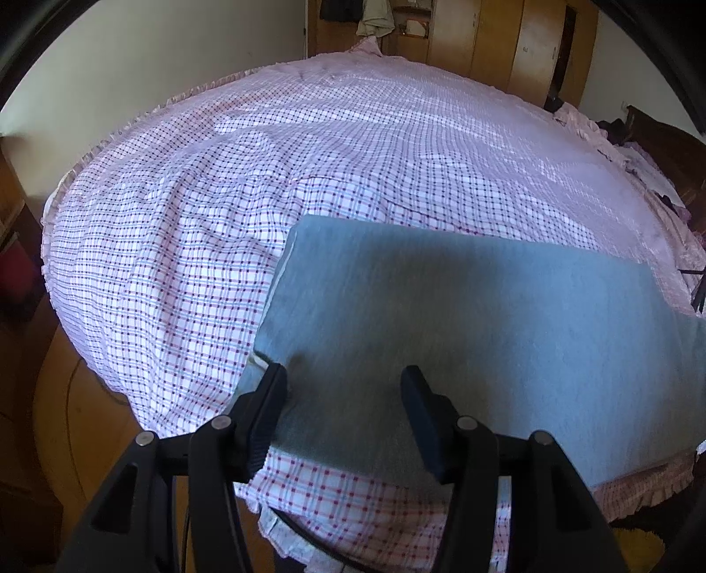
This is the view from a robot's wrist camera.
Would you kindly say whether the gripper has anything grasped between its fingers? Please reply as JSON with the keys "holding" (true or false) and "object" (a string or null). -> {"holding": false, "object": null}
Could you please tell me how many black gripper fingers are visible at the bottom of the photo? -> There are two black gripper fingers visible.
What's nearer the camera in this picture, the checked bed sheet located at (x=176, y=264) or the surface at (x=178, y=132)? Answer in a sentence. -> The checked bed sheet located at (x=176, y=264) sits closer.
The surface at (x=191, y=106) or the surface at (x=309, y=268), farther from camera? Answer in a sentence. -> The farther one is the surface at (x=191, y=106).
checking depth order, the surface at (x=144, y=191) or the surface at (x=338, y=508) nearer the camera? Answer in a sentence. -> The nearer one is the surface at (x=338, y=508).
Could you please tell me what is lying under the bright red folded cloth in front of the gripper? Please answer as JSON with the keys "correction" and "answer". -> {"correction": "The folded cloth is a greyish blue, not bright red.", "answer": "It is lying on a checked sheet covering a bed."}
